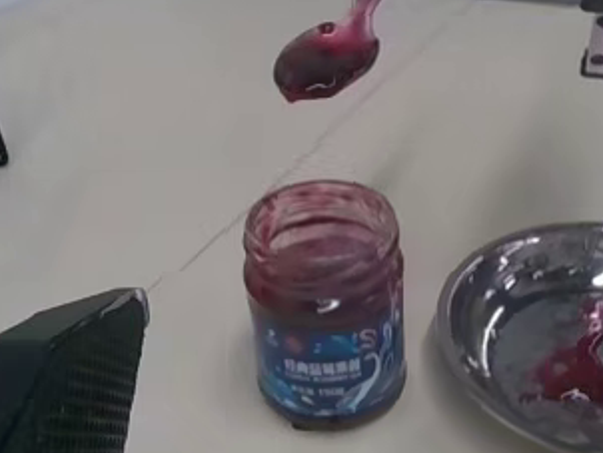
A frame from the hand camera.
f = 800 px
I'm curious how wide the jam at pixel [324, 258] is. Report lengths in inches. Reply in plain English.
I'd put it at 2.0 inches.

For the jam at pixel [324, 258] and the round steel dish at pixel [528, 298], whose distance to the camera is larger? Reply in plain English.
the round steel dish

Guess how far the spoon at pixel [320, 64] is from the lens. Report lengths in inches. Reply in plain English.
Roughly 10.9 inches.

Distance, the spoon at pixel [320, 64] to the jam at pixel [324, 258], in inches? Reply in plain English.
Approximately 2.8 inches.

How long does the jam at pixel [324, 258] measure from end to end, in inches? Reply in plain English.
It's about 3.4 inches long.

